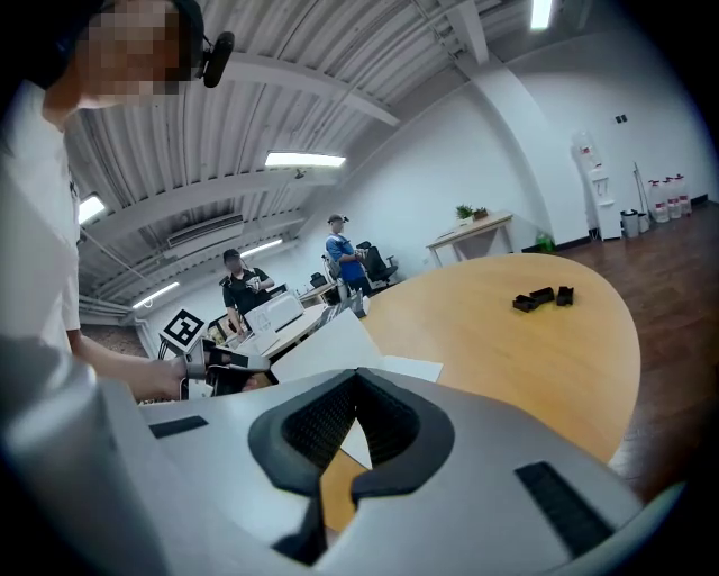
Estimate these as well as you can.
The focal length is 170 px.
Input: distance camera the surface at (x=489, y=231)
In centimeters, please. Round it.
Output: Depth: 211 cm.
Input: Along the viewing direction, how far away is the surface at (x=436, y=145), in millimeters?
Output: It's 1994 mm away.
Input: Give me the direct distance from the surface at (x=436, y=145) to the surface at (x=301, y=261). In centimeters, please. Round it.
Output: I'd say 469 cm.
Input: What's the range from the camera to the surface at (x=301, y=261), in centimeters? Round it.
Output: Estimated at 534 cm.
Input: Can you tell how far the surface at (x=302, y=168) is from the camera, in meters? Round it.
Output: I'd estimate 2.74 m.
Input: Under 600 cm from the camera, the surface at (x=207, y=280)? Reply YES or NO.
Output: YES.
